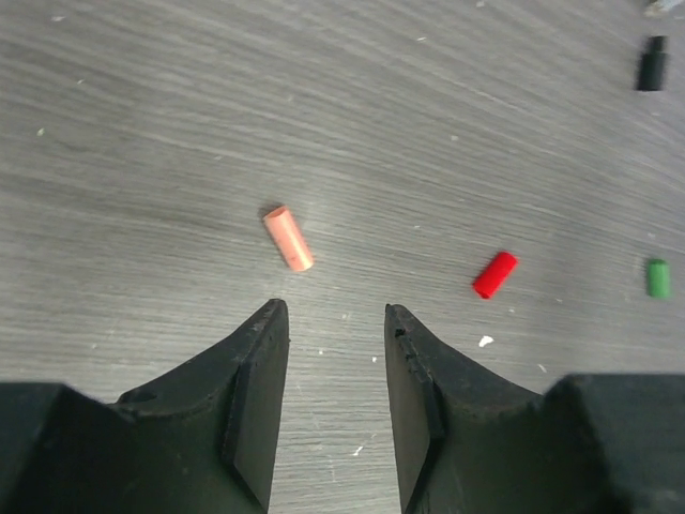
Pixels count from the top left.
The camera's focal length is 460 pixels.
Starting at the red cap at column 491, row 277 in the picture, which direction, left or right, leads horizontally to the salmon pink pen cap at column 280, row 224? -> left
If the salmon pink pen cap at column 280, row 224 stays put and the red cap at column 491, row 277 is nudged sideways toward it, is the red cap at column 491, row 277 nudged left or right? -> left
